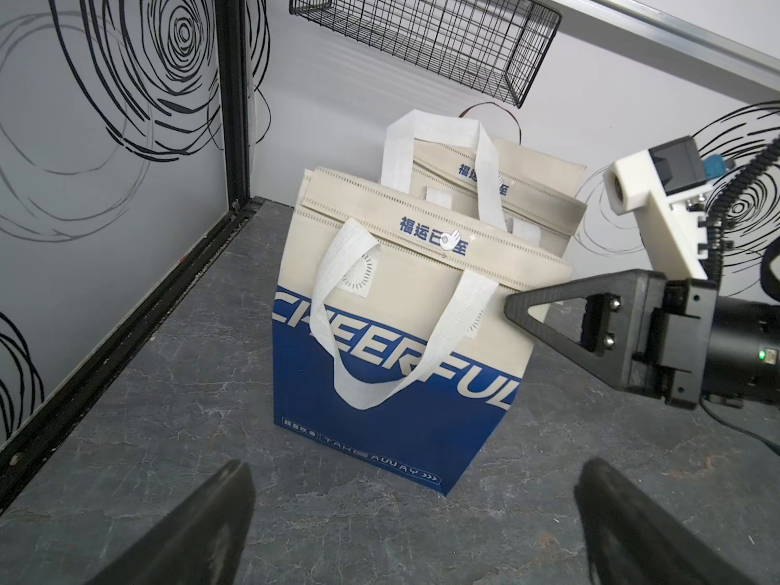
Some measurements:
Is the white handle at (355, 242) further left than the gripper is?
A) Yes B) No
A)
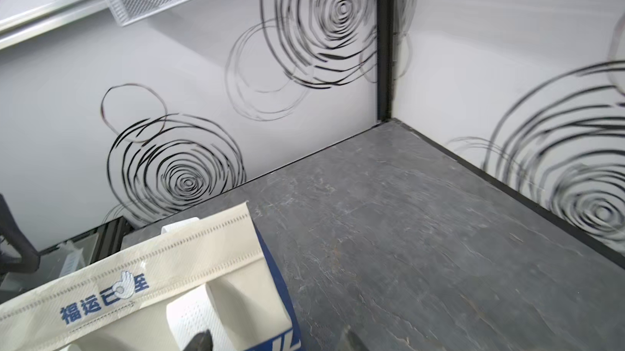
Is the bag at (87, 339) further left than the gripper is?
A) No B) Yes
B)
